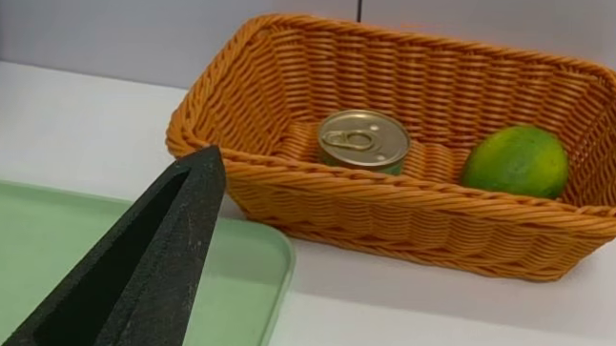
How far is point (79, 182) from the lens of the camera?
1.613ft

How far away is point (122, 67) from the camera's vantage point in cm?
59.2

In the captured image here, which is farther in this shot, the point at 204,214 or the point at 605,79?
the point at 605,79

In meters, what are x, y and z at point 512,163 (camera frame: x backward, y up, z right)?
(-0.392, 0.006, 0.134)

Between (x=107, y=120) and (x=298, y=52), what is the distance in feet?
0.576

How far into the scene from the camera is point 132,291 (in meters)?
0.092

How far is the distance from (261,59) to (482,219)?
0.227 metres

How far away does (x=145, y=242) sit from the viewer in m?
0.104

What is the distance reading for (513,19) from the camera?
46.6 centimetres

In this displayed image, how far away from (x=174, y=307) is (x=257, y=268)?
315mm

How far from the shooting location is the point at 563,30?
18.20 inches

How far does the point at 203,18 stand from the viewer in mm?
537

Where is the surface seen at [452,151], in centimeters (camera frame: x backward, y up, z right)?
(-50.6, 1.8, 12.1)

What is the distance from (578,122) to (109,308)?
0.446 meters

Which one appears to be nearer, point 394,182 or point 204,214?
point 204,214

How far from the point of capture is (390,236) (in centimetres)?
40.4

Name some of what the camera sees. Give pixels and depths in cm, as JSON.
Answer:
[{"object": "green fruit", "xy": [517, 162], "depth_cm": 39.2}, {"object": "small tin", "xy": [363, 139], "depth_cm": 44.6}]

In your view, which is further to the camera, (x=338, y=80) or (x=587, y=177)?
(x=338, y=80)
